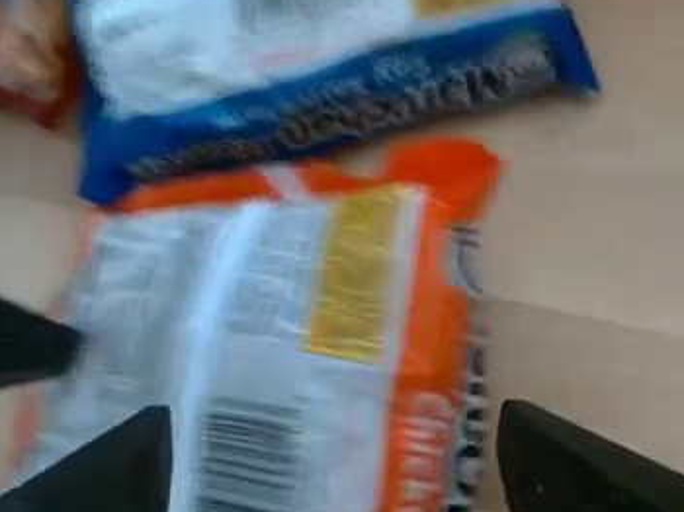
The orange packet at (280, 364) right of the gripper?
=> No.
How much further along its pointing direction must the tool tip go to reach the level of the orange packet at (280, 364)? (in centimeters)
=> 2.2 cm.
